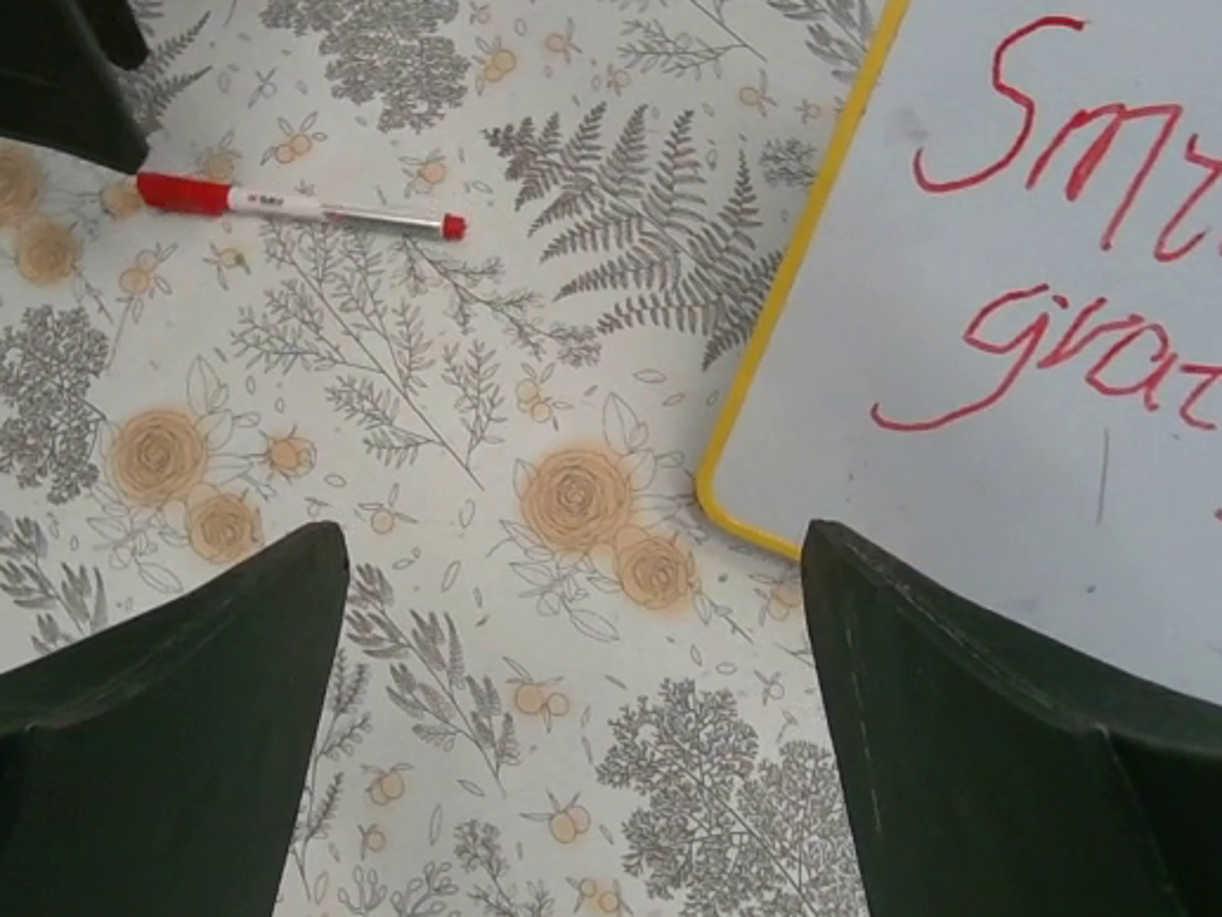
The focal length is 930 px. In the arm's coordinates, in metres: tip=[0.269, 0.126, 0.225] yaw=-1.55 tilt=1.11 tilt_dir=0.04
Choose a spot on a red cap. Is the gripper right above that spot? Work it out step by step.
Red cap: pixel (169, 192)
Where the gripper would land: (601, 604)
Gap right in the picture ~ -0.182 m
Gap up in the picture ~ 0.171 m
Picture right, in the arm's axes = (cos(yaw), sin(yaw)) = (cos(-1.55), sin(-1.55)) = (0.021, -1.000)
Picture up, in the arm's axes = (-sin(yaw), cos(yaw)) = (1.000, 0.021)
Move = gap right * picture right + gap up * picture up = -0.182 * (0.021, -1.000) + 0.171 * (1.000, 0.021) = (0.167, 0.186) m
New position = tip + move = (0.269, 0.126) + (0.167, 0.186) = (0.436, 0.312) m
Distance to move = sqrt(0.167**2 + 0.186**2) = 0.250 m
Lined up (within 0.02 m)? 0.250 >= 0.02, so no
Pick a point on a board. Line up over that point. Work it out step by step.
Board: pixel (1041, 358)
Where the gripper would land: (601, 604)
Gap right in the picture ~ 0.137 m
Gap up in the picture ~ 0.070 m
Picture right, in the arm's axes = (cos(yaw), sin(yaw)) = (cos(-1.55), sin(-1.55)) = (0.021, -1.000)
Picture up, in the arm's axes = (-sin(yaw), cos(yaw)) = (1.000, 0.021)
Move = gap right * picture right + gap up * picture up = 0.137 * (0.021, -1.000) + 0.070 * (1.000, 0.021) = (0.073, -0.136) m
New position = tip + move = (0.269, 0.126) + (0.073, -0.136) = (0.342, -0.010) m
Distance to move = sqrt(0.073**2 + (-0.136)**2) = 0.154 m
Lined up before the move (within 0.02 m)? 0.154 >= 0.02, so no
